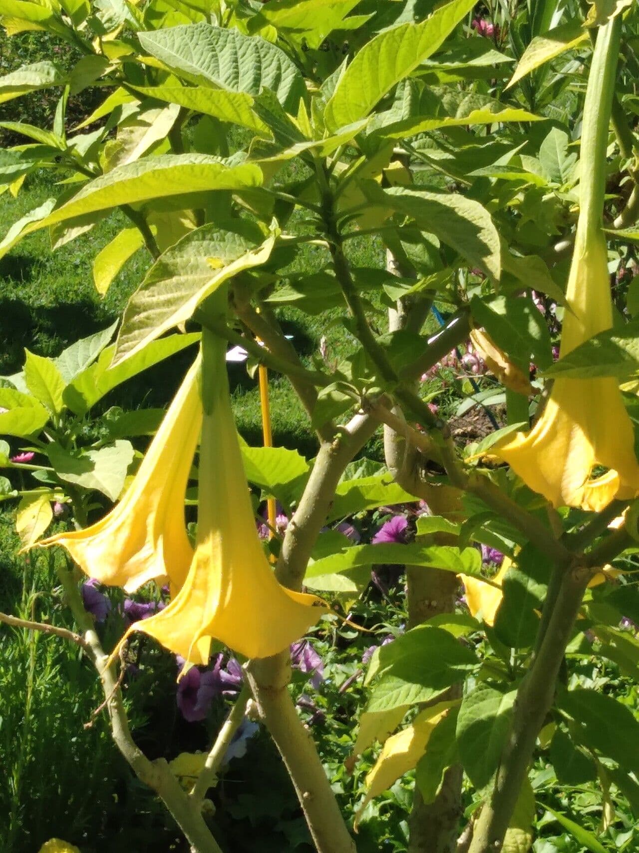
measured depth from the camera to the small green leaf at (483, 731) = 1105 millimetres
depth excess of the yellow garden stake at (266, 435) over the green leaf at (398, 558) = 205 millimetres
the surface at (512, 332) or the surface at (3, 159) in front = the surface at (512, 332)
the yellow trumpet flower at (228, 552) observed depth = 880 millimetres
